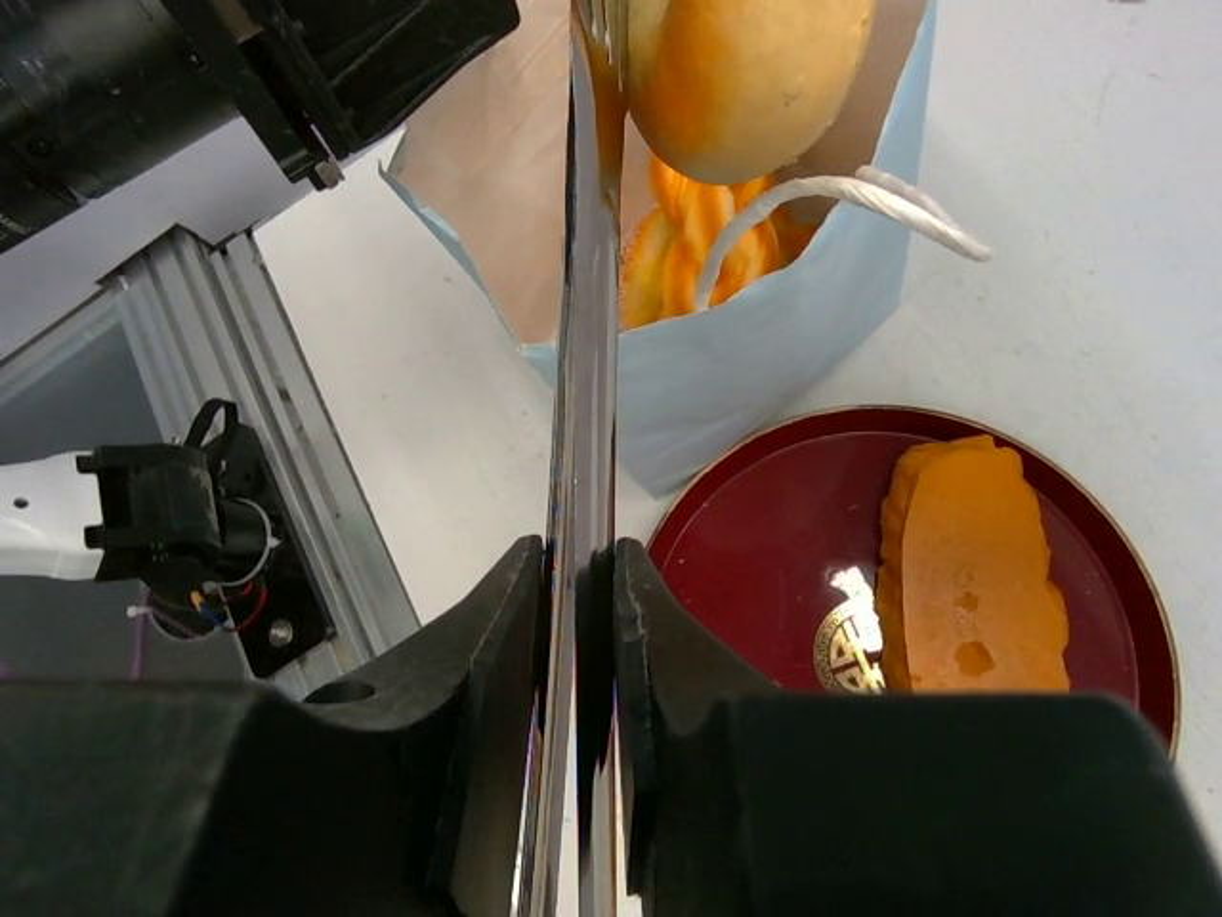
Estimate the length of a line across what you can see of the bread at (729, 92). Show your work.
Physical span ~ 4.6 cm
Opposite edges: (627, 92), (846, 92)
Span in the image = 846 - 627 = 219 px
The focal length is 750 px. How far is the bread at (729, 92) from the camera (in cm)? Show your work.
Distance from the camera = focal length * physical span / span in the image = 750 * 4.6 / 219 = 15.8 cm
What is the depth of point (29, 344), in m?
0.70
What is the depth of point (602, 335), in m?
0.15
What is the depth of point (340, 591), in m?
0.56
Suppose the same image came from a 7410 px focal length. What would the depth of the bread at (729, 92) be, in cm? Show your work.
Distance from the camera = focal length * physical span / span in the image = 7410 * 4.6 / 219 = 155.6 cm
